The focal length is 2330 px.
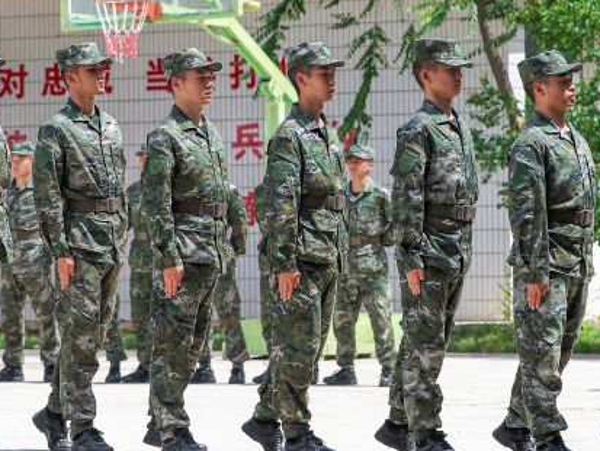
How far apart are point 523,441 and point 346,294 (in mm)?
9210

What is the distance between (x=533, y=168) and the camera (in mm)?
11956

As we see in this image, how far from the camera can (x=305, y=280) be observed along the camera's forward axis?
1231cm

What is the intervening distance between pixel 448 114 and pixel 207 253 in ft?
4.89

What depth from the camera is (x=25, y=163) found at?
816 inches

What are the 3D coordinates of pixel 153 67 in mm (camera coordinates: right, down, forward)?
(-2120, -2278, 33623)

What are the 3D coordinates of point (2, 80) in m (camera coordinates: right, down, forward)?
(-4.48, -2.17, 34.87)

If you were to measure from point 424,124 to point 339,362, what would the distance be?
10.0 metres

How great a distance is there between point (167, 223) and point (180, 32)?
21.5 m

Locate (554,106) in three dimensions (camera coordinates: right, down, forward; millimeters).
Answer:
(1328, -620, 12247)

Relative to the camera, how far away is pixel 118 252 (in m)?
13.0

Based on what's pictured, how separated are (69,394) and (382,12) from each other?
20088mm

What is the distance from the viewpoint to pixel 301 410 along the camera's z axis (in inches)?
490

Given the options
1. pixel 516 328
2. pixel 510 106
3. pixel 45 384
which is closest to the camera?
pixel 516 328

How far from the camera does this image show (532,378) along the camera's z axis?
12.0 m

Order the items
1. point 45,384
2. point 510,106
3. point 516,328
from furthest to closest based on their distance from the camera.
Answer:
point 510,106
point 45,384
point 516,328

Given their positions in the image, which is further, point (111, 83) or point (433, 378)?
point (111, 83)

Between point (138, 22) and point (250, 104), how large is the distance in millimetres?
5595

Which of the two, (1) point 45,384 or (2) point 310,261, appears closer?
(2) point 310,261

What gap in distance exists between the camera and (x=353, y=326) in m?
21.8

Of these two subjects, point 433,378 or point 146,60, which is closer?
point 433,378

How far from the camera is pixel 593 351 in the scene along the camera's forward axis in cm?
2835

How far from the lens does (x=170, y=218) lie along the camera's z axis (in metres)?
12.5
